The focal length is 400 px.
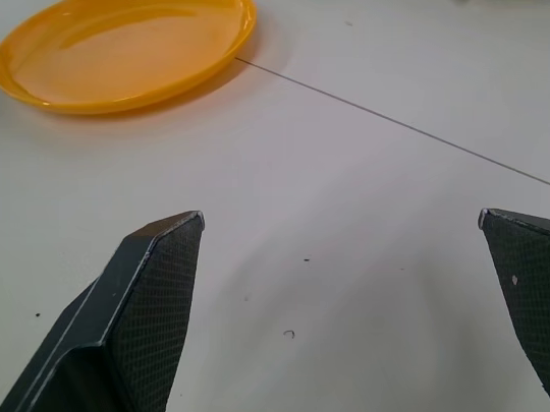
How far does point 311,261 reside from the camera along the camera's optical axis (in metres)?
0.18

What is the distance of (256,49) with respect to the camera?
1.058 ft

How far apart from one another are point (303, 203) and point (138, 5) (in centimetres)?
28.5

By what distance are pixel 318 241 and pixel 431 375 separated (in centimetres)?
7.6

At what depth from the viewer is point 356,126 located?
25.0 centimetres

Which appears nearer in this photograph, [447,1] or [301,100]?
[301,100]

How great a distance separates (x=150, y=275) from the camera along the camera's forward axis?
7.0 centimetres

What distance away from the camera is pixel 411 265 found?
17.2cm

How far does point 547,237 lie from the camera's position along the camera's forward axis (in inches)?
3.01

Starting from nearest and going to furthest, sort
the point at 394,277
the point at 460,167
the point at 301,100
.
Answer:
the point at 394,277
the point at 460,167
the point at 301,100

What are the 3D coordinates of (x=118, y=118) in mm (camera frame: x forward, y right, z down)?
(276, -107, -60)

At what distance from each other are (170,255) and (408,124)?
0.21 metres

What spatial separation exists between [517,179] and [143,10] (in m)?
0.34

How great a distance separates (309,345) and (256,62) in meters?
0.23

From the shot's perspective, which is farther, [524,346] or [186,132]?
[186,132]

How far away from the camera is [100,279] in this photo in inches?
2.66

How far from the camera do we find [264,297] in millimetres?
172

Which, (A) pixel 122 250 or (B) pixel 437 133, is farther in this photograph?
(B) pixel 437 133

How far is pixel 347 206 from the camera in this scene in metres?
0.20

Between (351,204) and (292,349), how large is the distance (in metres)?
0.08

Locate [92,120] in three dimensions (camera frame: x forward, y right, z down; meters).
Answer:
(0.278, -0.127, -0.059)

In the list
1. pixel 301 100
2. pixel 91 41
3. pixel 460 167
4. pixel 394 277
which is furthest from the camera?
pixel 91 41

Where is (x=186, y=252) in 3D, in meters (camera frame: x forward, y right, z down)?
(0.091, -0.020, 0.010)
